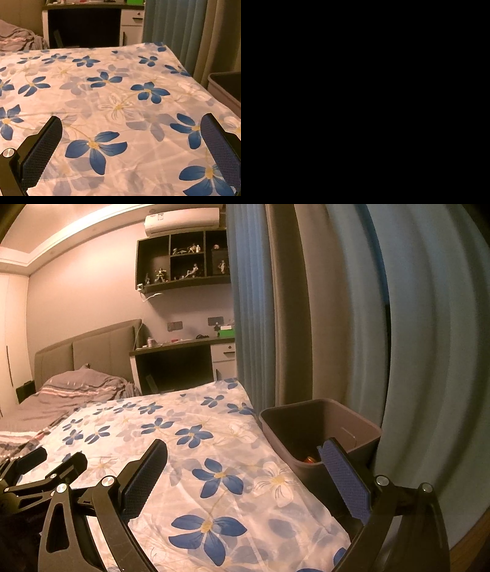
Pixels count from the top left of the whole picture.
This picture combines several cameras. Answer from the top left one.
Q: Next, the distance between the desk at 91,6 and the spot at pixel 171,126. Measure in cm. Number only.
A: 132.6
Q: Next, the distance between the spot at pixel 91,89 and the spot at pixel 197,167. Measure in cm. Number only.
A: 31.3
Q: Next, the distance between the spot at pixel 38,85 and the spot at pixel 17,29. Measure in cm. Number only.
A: 135.0
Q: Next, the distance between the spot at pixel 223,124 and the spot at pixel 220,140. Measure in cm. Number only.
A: 30.1
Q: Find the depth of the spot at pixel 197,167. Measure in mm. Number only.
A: 245
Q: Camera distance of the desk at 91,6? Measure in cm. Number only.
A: 130.0
